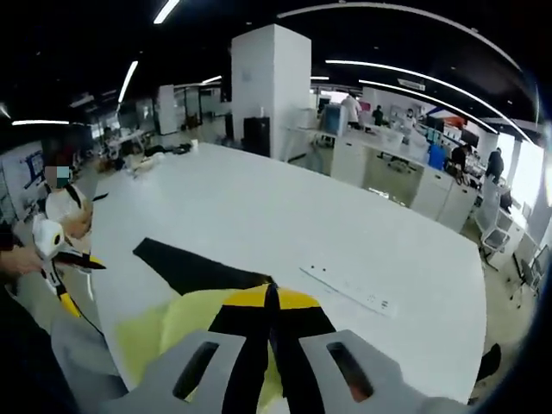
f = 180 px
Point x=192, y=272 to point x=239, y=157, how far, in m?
0.969 meters

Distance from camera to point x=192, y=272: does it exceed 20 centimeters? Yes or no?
yes

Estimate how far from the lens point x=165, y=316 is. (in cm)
32.0 centimeters

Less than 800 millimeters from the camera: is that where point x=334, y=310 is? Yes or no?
yes

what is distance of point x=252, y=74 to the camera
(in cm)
237.3 centimeters

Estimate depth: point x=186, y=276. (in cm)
44.1 centimeters

